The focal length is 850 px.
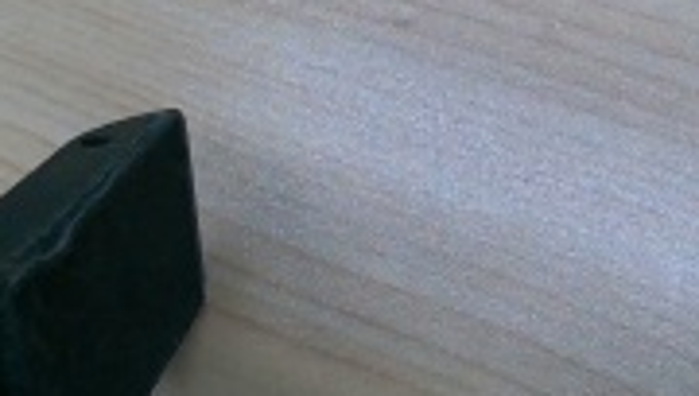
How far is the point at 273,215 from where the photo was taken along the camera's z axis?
0.11m

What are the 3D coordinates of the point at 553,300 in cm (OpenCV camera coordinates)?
(2.5, 1.3, 10.3)

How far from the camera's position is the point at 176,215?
0.09 metres

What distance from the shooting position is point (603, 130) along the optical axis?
0.11 meters

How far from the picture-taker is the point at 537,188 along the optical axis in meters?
0.11

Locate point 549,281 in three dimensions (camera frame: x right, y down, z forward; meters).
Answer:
(0.025, 0.010, 0.104)

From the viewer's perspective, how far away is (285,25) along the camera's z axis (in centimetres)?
12.2

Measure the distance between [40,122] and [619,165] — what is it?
0.257ft

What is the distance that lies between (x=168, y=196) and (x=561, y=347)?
4.9cm

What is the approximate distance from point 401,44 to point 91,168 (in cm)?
5.2

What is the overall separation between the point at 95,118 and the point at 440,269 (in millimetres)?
52

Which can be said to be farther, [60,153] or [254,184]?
[254,184]

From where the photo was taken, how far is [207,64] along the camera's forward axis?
0.12m

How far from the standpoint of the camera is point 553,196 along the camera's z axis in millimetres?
108

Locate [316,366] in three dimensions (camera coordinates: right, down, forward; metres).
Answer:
(-0.003, 0.020, 0.104)

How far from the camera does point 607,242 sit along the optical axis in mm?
104

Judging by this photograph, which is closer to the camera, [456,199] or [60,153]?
[60,153]

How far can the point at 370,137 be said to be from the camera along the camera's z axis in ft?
0.37

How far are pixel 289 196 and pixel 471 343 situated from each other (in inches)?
1.20

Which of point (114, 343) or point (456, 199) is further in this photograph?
point (456, 199)

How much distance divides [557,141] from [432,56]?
2.1 cm
